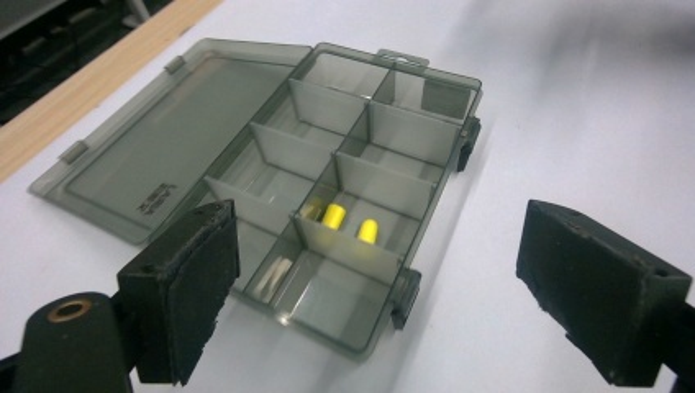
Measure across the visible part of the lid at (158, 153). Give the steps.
Real size ≈ 20.1 cm
Edge pixels: (84, 217), (285, 46)
Apparent size = √((285 - 84)² + (217 - 46)²) = 264 px
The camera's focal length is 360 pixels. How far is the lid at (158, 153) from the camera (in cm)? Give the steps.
Depth = focal length · real size / apparent size = 360 · 20.1 / 264 = 27.4 cm
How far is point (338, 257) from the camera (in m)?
0.211
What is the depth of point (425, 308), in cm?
20.5
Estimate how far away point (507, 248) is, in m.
0.222
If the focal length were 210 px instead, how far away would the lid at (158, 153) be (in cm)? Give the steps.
Depth = focal length · real size / apparent size = 210 · 20.1 / 264 = 16.0 cm
